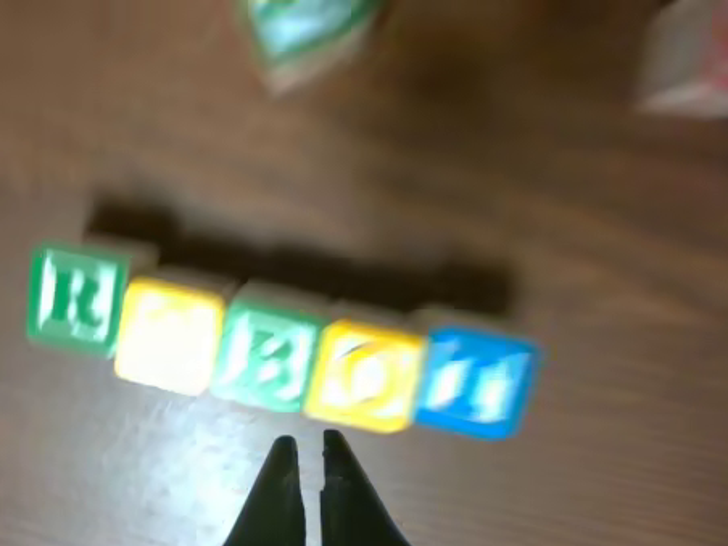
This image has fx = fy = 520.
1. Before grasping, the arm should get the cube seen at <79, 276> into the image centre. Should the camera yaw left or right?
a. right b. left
b.
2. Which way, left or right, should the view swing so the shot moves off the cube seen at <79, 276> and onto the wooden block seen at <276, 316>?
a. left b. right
b.
